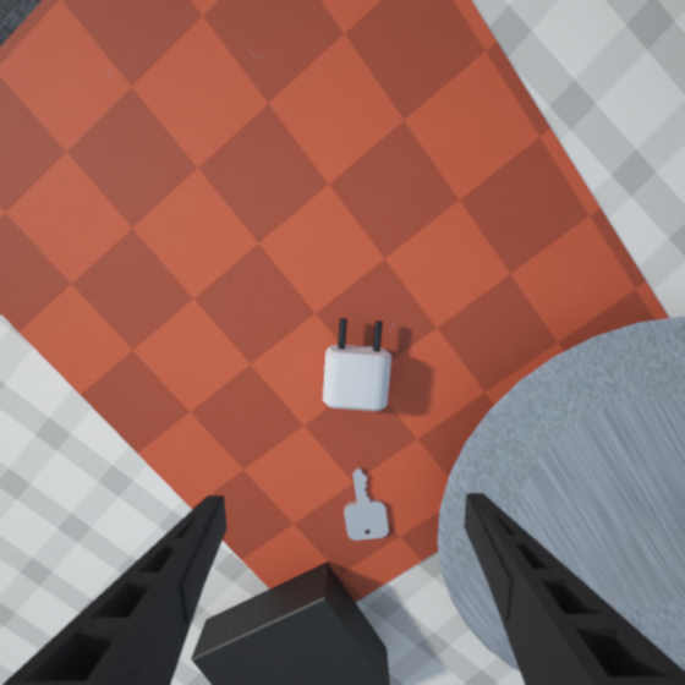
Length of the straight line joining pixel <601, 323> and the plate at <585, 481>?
~95 mm

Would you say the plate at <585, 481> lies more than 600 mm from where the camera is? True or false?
False

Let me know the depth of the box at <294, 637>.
~247 mm

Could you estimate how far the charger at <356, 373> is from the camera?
~215 mm

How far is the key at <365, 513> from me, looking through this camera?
~256 mm

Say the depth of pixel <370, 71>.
~201 mm

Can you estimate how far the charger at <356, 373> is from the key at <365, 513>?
~99 mm

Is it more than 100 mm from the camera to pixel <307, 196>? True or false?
True

